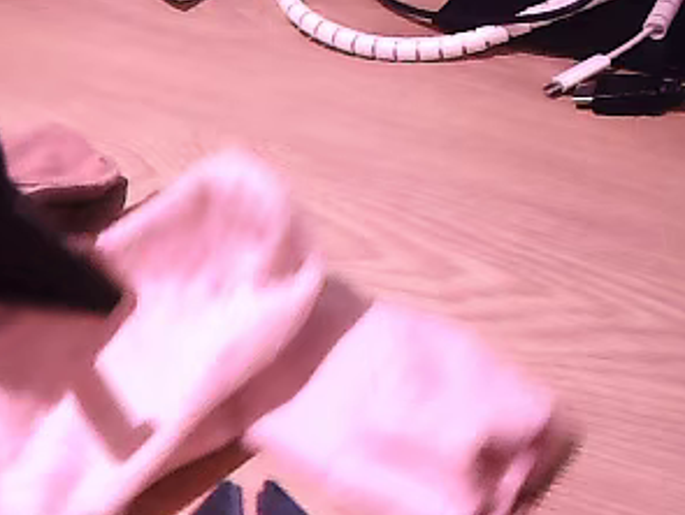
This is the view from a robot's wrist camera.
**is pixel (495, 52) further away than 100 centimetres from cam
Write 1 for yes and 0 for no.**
0

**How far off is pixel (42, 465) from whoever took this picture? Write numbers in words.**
Thirty-six centimetres.

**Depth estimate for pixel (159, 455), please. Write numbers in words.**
Thirty-six centimetres.

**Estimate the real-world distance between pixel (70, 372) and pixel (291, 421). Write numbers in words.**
Eight centimetres.

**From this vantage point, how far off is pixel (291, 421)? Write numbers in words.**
Thirty-eight centimetres.

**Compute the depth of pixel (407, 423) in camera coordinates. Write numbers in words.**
Thirty-six centimetres.

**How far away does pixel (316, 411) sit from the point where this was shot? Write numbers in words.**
Thirty-eight centimetres.

